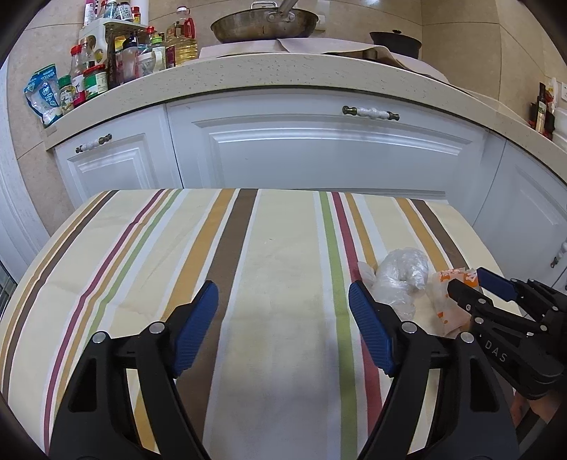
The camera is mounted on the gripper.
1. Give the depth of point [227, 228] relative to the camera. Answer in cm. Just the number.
27.1
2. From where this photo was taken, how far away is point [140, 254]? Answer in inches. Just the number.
9.1
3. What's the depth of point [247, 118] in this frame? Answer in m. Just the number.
0.362
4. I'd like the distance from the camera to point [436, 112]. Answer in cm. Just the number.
34.5
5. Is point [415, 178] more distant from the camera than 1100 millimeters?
No
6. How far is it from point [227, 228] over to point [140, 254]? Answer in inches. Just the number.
4.8
